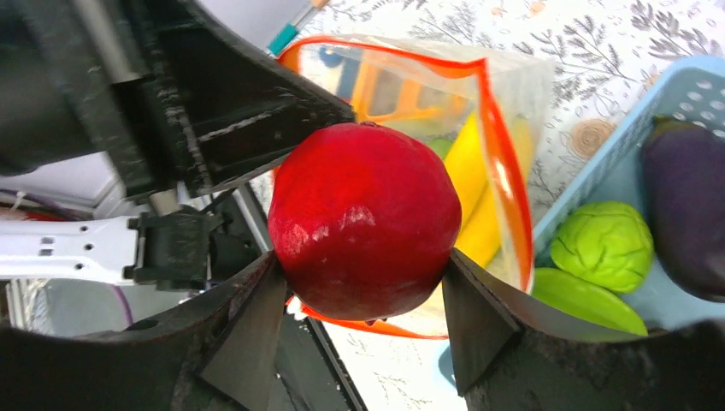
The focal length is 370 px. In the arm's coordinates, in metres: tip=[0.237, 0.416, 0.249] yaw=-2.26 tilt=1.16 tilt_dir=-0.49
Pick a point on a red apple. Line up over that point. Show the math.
Red apple: pixel (366, 209)
Going straight down, the gripper lands at: (364, 255)
Error right in the image: about 0.021 m
Error up in the image: about 0.007 m
Image right, in the arm's axes = (cos(yaw), sin(yaw)) = (cos(-2.26), sin(-2.26)) = (-0.636, -0.772)
Image up, in the arm's axes = (-sin(yaw), cos(yaw)) = (0.772, -0.636)
Move = error right * image right + error up * image up = 0.021 * (-0.636, -0.772) + 0.007 * (0.772, -0.636) = (-0.008, -0.021) m
Goal = tip + move = (0.237, 0.416) + (-0.008, -0.021) = (0.229, 0.395) m
Length of the move = sqrt((-0.008)^2 + (-0.021)^2) = 0.022 m
Lined up before moving (within 0.02 m)? 0.022 >= 0.02, so no
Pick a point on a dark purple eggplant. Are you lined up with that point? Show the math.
Dark purple eggplant: pixel (683, 150)
Going straight down, the gripper lands at: (364, 255)
Error right in the image: about 0.164 m
Error up in the image: about 0.084 m
Image right, in the arm's axes = (cos(yaw), sin(yaw)) = (cos(-2.26), sin(-2.26)) = (-0.636, -0.772)
Image up, in the arm's axes = (-sin(yaw), cos(yaw)) = (0.772, -0.636)
Move = error right * image right + error up * image up = 0.164 * (-0.636, -0.772) + 0.084 * (0.772, -0.636) = (-0.039, -0.180) m
Goal = tip + move = (0.237, 0.416) + (-0.039, -0.180) = (0.198, 0.236) m
Length of the move = sqrt((-0.039)^2 + (-0.180)^2) = 0.184 m
Lined up (within 0.02 m)? 0.184 >= 0.02, so no
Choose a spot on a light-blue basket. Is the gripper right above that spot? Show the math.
Light-blue basket: pixel (686, 96)
Going straight down, the gripper lands at: (364, 255)
Error right in the image: about 0.170 m
Error up in the image: about 0.121 m
Image right, in the arm's axes = (cos(yaw), sin(yaw)) = (cos(-2.26), sin(-2.26)) = (-0.636, -0.772)
Image up, in the arm's axes = (-sin(yaw), cos(yaw)) = (0.772, -0.636)
Move = error right * image right + error up * image up = 0.170 * (-0.636, -0.772) + 0.121 * (0.772, -0.636) = (-0.015, -0.208) m
Goal = tip + move = (0.237, 0.416) + (-0.015, -0.208) = (0.222, 0.208) m
Length of the move = sqrt((-0.015)^2 + (-0.208)^2) = 0.209 m
Lined up (within 0.02 m)? 0.209 >= 0.02, so no
